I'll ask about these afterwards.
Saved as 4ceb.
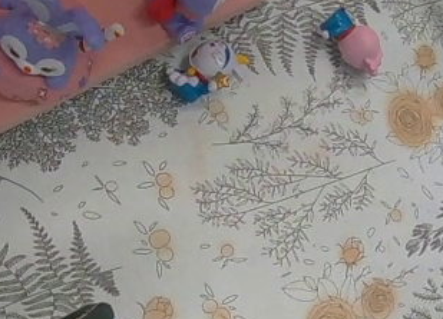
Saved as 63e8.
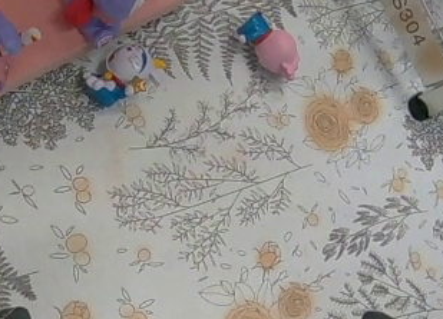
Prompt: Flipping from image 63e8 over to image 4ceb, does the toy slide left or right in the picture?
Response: right

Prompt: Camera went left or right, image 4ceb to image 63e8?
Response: right

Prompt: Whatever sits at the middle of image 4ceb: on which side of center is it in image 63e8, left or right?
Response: left

